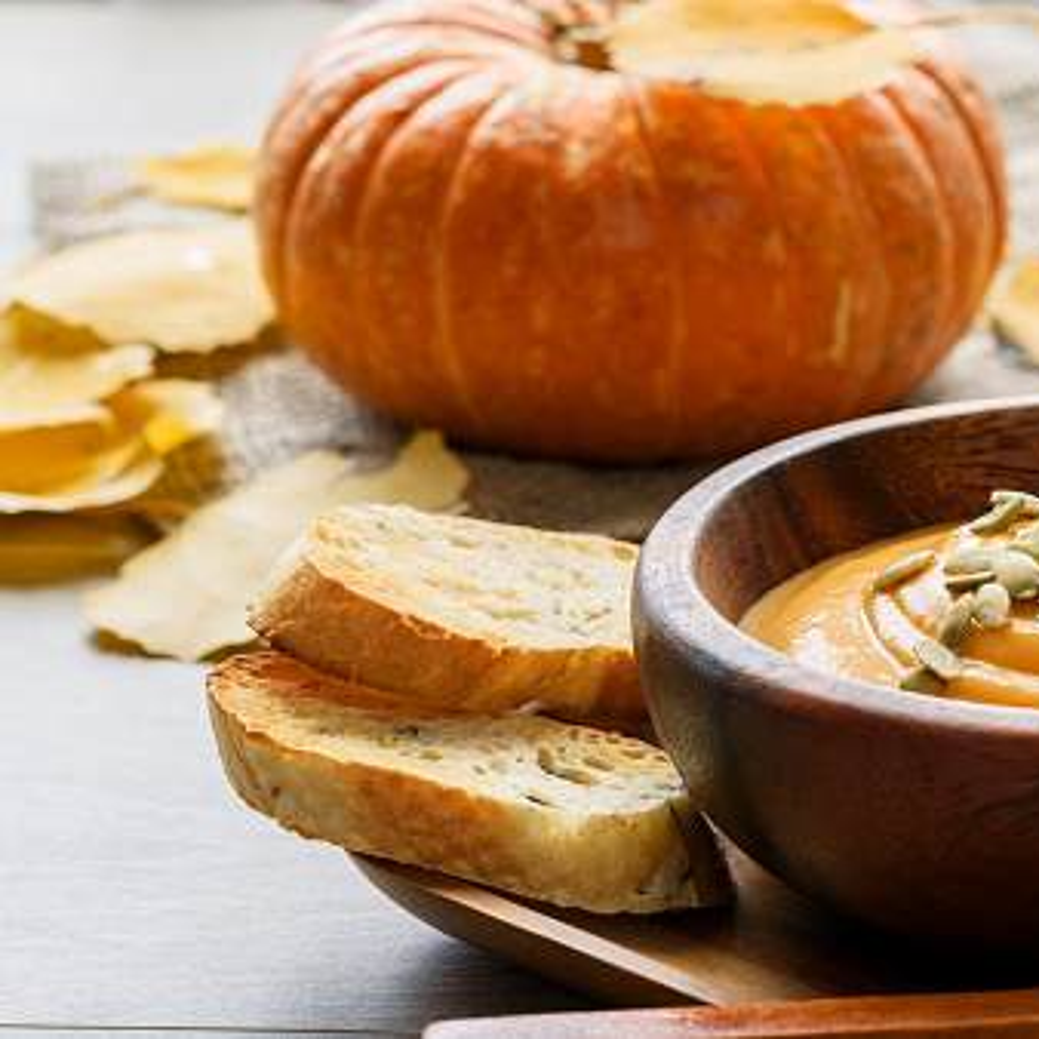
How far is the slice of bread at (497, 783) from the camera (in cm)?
127.3
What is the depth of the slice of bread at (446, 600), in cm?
132.9
